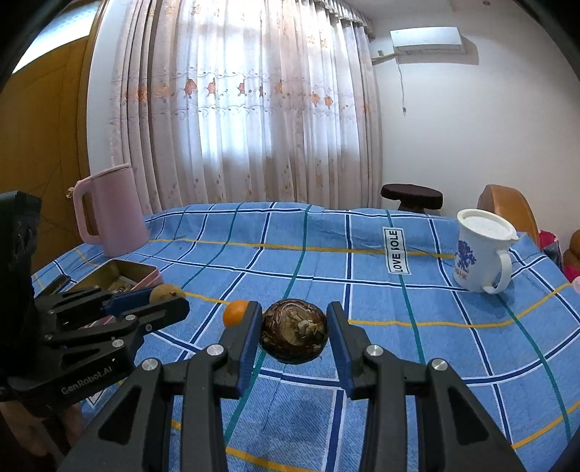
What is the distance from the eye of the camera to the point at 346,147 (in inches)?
73.88

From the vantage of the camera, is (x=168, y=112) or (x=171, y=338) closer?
(x=171, y=338)

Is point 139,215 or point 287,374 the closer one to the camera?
point 287,374

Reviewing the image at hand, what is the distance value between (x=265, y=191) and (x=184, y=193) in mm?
551

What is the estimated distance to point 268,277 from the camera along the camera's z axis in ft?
1.040

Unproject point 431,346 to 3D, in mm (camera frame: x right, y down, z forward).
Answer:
(137, 95, 173)

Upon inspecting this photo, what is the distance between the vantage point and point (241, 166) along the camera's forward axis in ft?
4.168

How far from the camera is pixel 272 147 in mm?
1376

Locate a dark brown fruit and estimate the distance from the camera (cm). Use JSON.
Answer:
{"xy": [294, 329], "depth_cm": 11.1}

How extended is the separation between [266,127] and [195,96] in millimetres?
542

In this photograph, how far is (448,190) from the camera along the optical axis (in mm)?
1844

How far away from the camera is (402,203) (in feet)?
5.887

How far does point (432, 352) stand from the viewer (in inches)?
6.57

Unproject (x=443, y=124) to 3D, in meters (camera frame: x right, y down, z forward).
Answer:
(1.537, -1.281, 1.613)

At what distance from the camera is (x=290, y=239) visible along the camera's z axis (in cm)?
39.7

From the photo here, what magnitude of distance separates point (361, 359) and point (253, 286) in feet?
0.786

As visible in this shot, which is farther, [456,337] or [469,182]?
[469,182]

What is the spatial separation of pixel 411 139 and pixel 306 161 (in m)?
1.337
